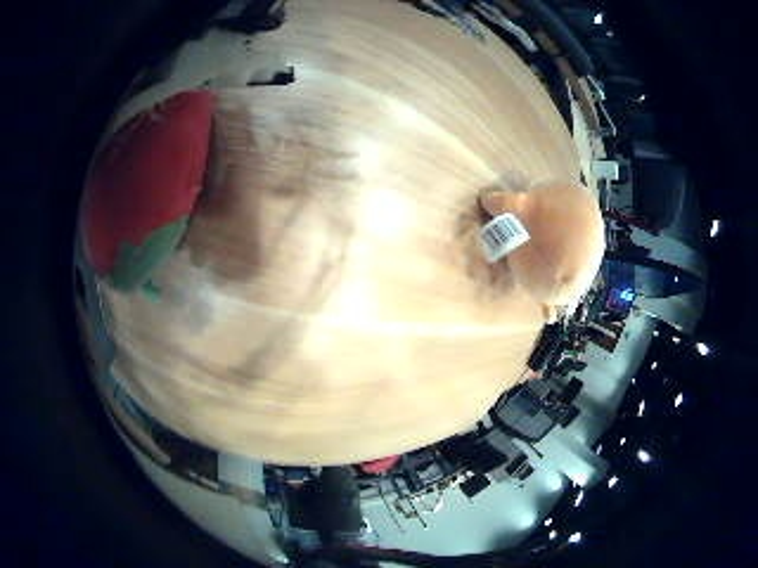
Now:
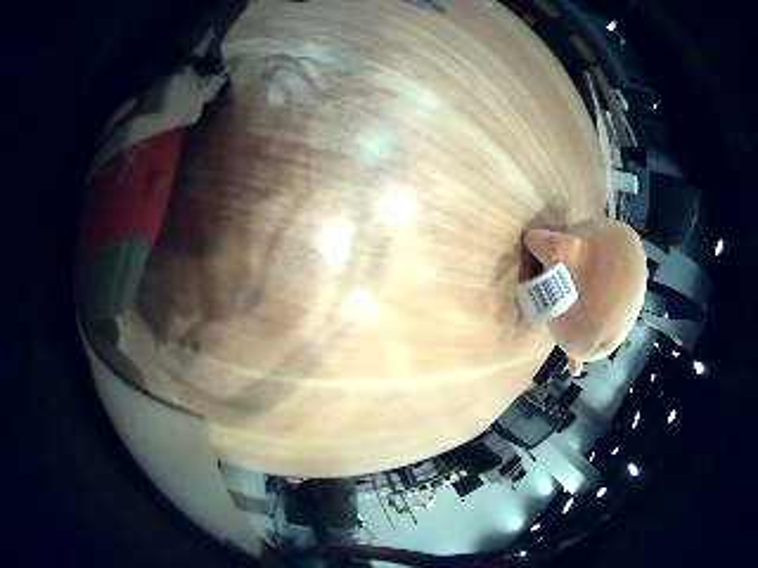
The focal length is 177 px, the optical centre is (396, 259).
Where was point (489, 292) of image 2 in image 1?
[454, 245]
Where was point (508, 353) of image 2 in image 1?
[490, 317]
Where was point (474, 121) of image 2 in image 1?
[426, 116]
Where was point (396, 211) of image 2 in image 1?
[369, 180]
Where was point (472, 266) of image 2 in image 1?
[435, 221]
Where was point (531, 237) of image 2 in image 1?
[486, 201]
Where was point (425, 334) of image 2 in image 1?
[402, 282]
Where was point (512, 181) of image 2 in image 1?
[463, 157]
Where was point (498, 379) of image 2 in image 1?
[486, 347]
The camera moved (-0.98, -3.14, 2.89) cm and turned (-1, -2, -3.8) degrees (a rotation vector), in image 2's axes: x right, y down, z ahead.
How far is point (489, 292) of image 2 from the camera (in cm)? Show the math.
Same point in image 1: (454, 245)
Lens distortion: too large to triangulate
Estimated depth ≈ 11.4 cm
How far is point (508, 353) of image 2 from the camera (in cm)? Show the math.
Same point in image 1: (490, 317)
Lens distortion: too large to triangulate
Estimated depth ≈ 16.5 cm
